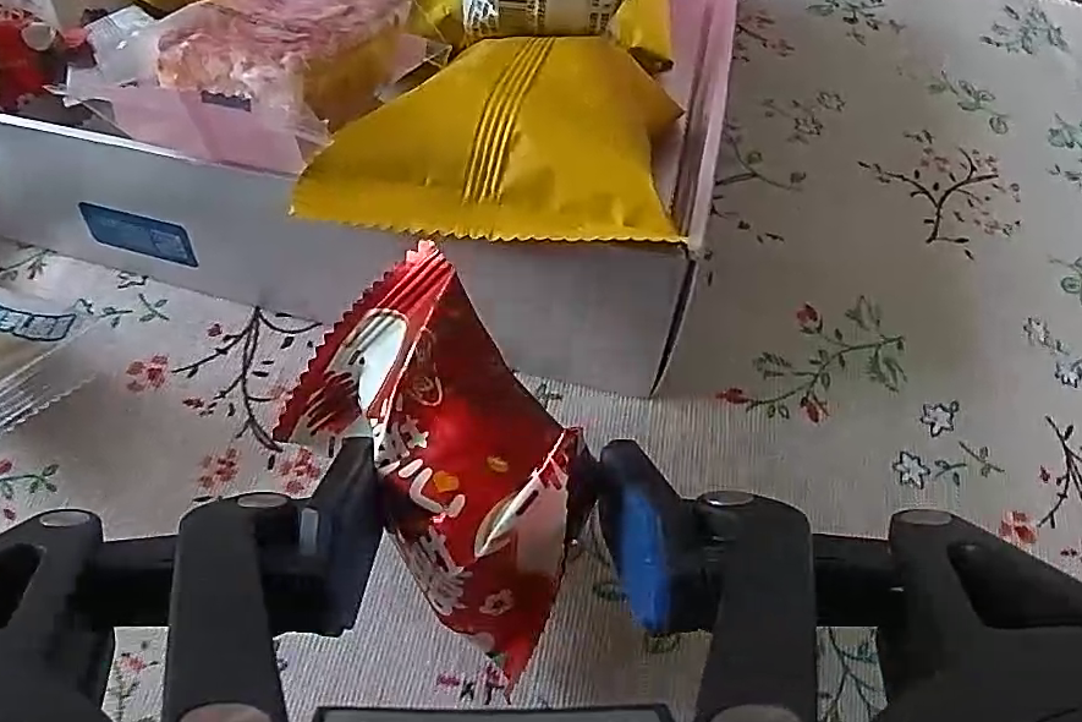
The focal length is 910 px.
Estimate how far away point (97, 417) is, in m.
0.189
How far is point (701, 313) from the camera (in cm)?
21.7
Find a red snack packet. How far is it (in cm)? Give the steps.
Location: (433, 395)
Opposite edges: (388, 529), (537, 399)
Span in pixels = √((537 − 388)² + (529 − 399)²) = 198 px
Real span ≈ 2.9 cm
Depth = focal length × real span ÷ span in pixels = 910 × 2.9 ÷ 198 = 13.3 cm
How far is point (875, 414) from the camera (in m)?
0.196
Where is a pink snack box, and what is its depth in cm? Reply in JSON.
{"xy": [29, 175], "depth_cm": 20.2}
